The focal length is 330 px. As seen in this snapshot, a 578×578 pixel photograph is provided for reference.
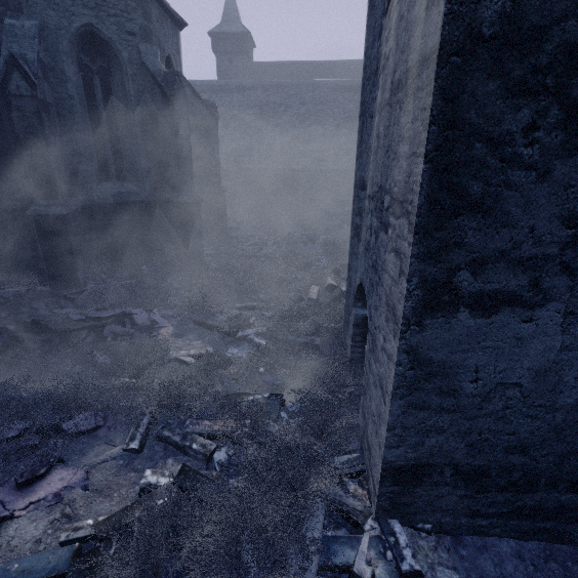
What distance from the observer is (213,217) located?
509 inches

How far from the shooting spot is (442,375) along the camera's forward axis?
2689 millimetres

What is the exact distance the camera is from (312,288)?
8.31 meters

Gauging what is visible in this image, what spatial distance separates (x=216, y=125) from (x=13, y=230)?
723 cm

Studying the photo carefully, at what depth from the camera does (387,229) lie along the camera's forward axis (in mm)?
3044

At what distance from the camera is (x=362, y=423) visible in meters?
4.10

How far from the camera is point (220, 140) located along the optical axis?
22.3 metres

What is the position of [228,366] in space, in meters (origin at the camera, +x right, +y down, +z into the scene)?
(-1.05, 1.33, 5.68)

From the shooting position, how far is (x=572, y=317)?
245 centimetres

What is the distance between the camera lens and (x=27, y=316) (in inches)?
240

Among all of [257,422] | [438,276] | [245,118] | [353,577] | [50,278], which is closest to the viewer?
[438,276]

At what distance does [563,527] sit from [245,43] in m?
41.4

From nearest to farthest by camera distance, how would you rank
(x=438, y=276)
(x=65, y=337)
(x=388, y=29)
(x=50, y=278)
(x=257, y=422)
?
1. (x=438, y=276)
2. (x=388, y=29)
3. (x=257, y=422)
4. (x=65, y=337)
5. (x=50, y=278)

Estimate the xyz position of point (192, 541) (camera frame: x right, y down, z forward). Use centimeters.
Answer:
(-86, 225, 297)

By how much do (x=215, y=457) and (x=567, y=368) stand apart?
372cm

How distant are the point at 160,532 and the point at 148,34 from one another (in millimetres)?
10801

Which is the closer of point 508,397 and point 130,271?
point 508,397

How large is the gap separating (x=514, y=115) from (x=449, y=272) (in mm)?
1049

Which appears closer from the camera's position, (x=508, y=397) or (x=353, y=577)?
(x=508, y=397)

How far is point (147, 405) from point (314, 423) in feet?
7.54

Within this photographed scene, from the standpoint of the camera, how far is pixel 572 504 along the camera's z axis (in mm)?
3088

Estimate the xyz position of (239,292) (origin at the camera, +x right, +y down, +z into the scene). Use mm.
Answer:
(-1332, 84, 8776)

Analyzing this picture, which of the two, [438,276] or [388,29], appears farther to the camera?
[388,29]
